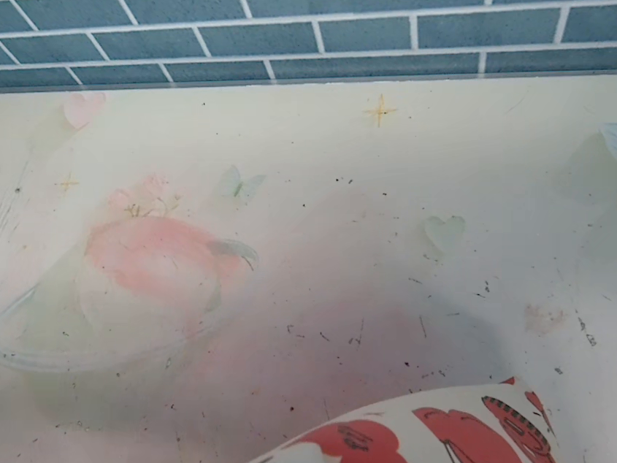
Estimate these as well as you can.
Point column 235, row 138 lies at roughly 50cm from the camera.
The actual distance between point column 114, row 301 and point column 82, row 339 is close to 4cm.
From the look of it, point column 510, row 232 is 39cm from the camera.
Along the camera's viewing axis, point column 140, row 171 is 51cm out.
Straight-line distance, point column 545, row 182 to point column 235, row 138: 28cm.
